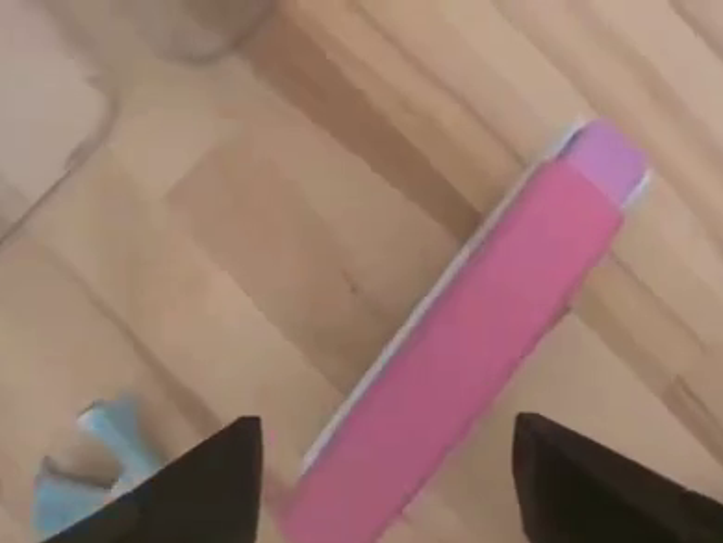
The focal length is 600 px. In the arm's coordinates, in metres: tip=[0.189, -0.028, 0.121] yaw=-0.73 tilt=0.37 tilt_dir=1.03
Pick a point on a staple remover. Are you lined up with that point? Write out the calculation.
Staple remover: pixel (126, 440)
Spot straight below the gripper: (386, 385)
Gap right in the picture ≈ -0.105 m
Gap up in the picture ≈ -0.023 m
Picture right, in the arm's axes = (cos(yaw), sin(yaw)) = (cos(-0.73), sin(-0.73)) = (0.745, -0.667)
Picture up, in the arm's axes = (-sin(yaw), cos(yaw)) = (0.667, 0.745)
Move = gap right × picture right + gap up × picture up = -0.105 × (0.745, -0.667) + (-0.023) × (0.667, 0.745) = (-0.094, 0.053) m
New position = tip + move = (0.189, -0.028) + (-0.094, 0.053) = (0.095, 0.025) m
Length of the move = √((-0.094)² + 0.053²) = 0.108 m
Lined up (within 0.02 m)? 0.108 ≥ 0.02, so no
